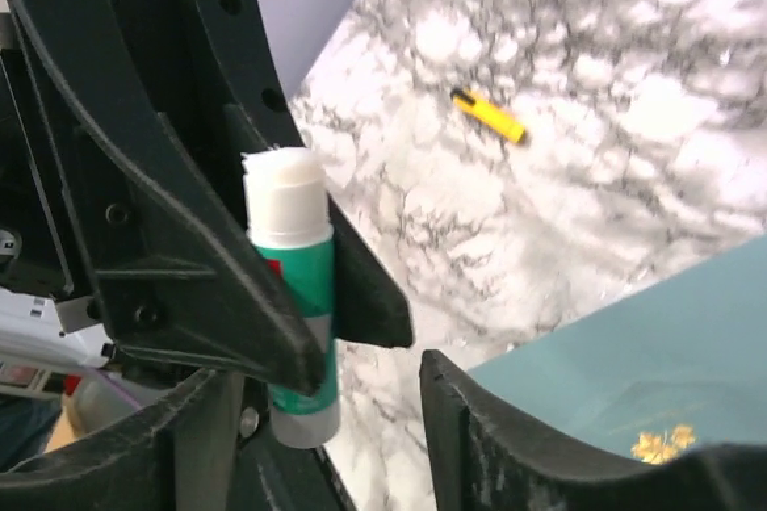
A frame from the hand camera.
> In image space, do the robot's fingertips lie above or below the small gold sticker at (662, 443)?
Above.
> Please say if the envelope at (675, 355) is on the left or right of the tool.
Right.
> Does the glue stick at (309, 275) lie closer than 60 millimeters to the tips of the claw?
Yes.
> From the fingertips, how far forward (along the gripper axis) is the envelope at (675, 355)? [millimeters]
75 millimeters.
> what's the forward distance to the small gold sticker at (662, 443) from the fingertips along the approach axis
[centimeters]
3.4 centimeters.
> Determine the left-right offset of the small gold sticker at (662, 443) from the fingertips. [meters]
0.174 meters right.
